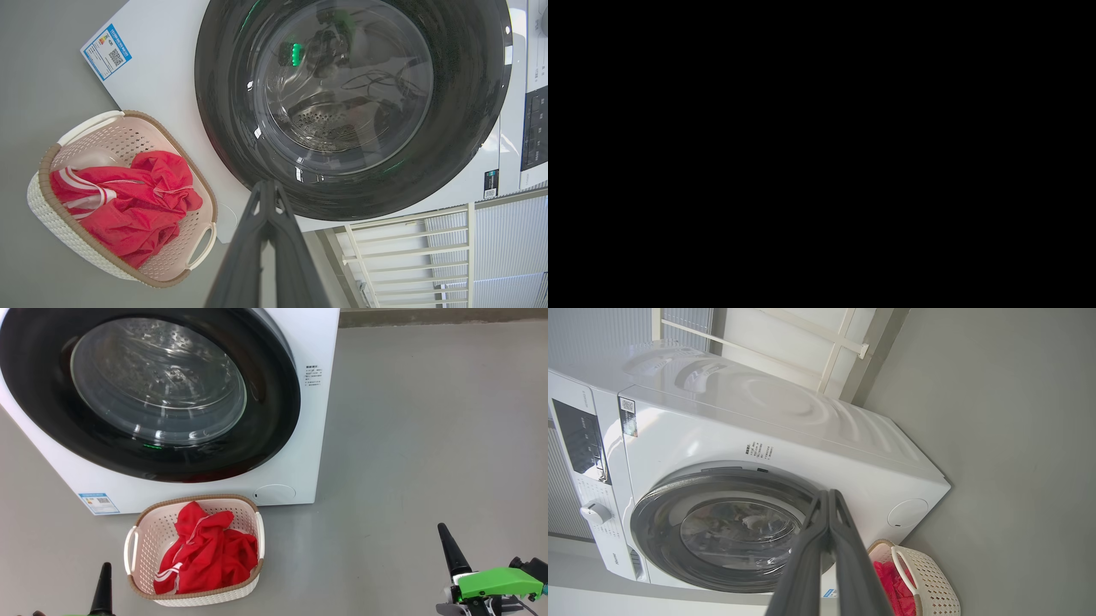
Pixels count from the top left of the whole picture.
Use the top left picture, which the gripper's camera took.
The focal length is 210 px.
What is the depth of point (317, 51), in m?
0.335
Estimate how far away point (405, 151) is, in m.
0.346
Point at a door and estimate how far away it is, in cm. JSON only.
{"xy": [471, 127], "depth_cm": 28.5}
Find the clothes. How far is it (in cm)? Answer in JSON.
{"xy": [129, 205], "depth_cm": 32.1}
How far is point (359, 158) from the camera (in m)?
0.399
